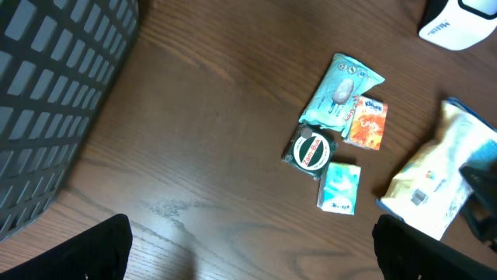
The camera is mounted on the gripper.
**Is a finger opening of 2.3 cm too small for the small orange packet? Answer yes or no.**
yes

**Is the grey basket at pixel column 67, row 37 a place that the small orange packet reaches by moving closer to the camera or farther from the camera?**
closer

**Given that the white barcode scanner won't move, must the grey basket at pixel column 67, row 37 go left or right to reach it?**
right

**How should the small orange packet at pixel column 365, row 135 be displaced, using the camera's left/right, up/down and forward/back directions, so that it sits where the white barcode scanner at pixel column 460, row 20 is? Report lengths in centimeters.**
14.2 cm to the right; 17.3 cm up; 0.4 cm back

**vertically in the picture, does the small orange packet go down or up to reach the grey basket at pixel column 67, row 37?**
up

